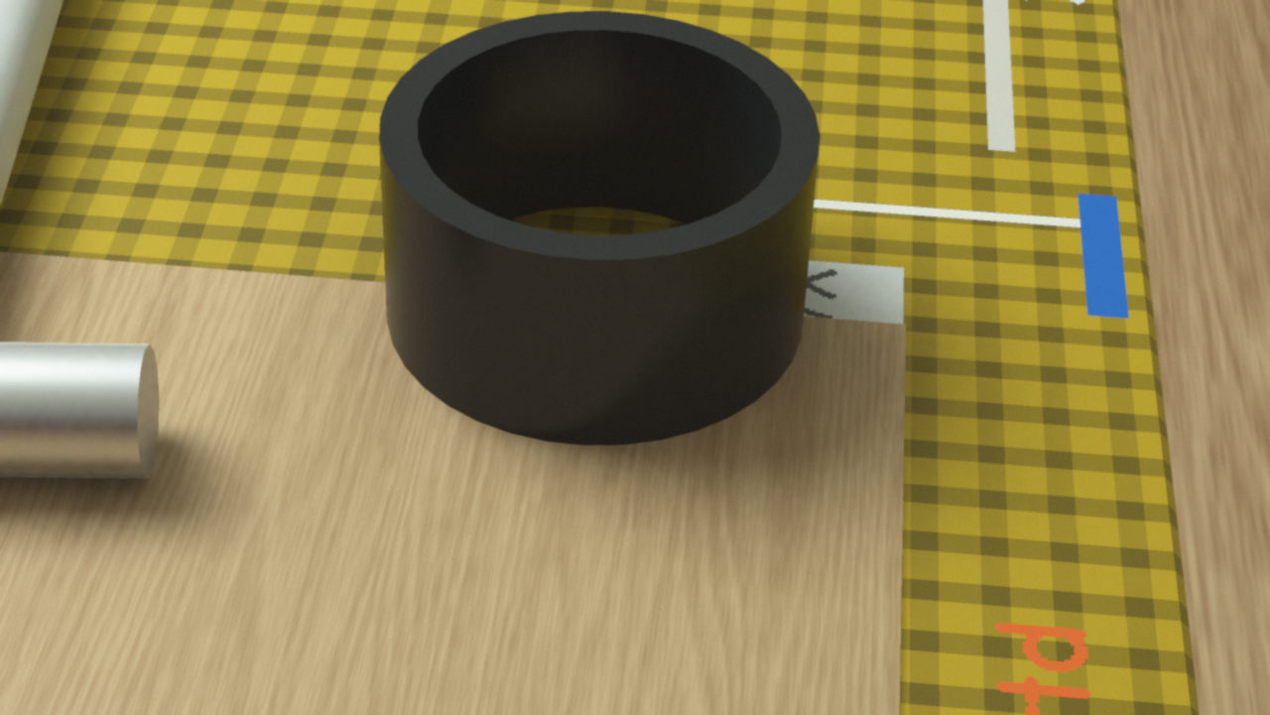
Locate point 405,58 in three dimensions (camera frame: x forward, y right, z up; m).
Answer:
(0.635, -0.058, 0.075)

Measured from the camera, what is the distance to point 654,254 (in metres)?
0.493

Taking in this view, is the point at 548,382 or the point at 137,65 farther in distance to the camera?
the point at 137,65

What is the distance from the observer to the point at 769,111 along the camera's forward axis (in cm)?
53.9

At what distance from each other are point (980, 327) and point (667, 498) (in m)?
0.091

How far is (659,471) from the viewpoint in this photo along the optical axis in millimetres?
516

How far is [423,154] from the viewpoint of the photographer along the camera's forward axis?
53.8 cm

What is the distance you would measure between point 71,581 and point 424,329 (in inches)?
3.51

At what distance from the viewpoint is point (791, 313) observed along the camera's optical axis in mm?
533

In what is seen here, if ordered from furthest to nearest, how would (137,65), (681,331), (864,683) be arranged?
(137,65)
(681,331)
(864,683)

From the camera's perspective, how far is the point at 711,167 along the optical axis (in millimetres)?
568

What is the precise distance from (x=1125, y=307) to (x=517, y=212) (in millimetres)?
139

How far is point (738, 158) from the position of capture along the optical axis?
55.9 centimetres

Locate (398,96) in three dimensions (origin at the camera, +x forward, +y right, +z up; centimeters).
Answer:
(53.4, -5.0, 5.5)

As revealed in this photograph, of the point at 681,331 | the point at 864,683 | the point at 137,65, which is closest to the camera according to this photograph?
the point at 864,683

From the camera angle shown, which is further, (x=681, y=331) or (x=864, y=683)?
(x=681, y=331)

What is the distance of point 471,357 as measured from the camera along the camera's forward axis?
0.517 m

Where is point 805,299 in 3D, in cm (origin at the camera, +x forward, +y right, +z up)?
(54.8, 3.7, 1.3)

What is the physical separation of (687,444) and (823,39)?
164 millimetres

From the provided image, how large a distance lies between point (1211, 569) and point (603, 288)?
121.5cm

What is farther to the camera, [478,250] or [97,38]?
[97,38]

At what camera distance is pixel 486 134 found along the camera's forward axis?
562 mm

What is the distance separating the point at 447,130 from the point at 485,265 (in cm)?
6.0
